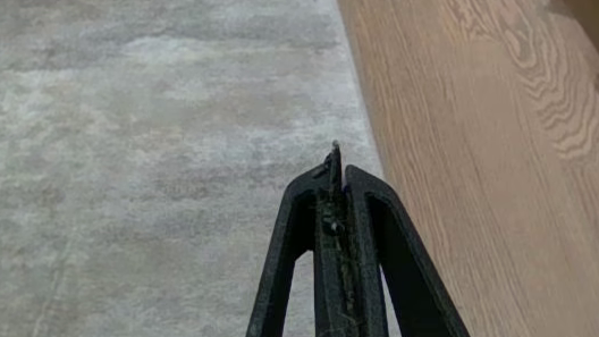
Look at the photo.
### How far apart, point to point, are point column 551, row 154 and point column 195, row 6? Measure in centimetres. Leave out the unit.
67.6

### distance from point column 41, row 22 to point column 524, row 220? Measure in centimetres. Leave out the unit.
88.8

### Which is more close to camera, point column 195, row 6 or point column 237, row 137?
point column 237, row 137

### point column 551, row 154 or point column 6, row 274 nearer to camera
point column 6, row 274

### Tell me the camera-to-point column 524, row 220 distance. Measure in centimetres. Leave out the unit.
102.3

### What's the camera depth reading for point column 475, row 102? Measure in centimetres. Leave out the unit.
119.8

